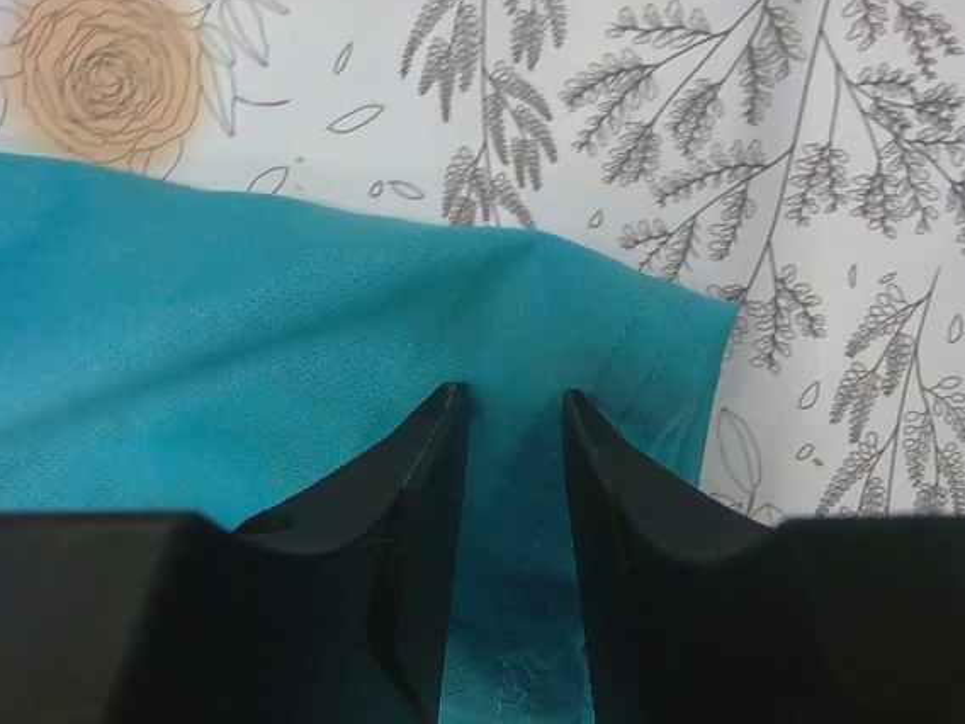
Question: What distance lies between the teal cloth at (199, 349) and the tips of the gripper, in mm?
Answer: 67 millimeters

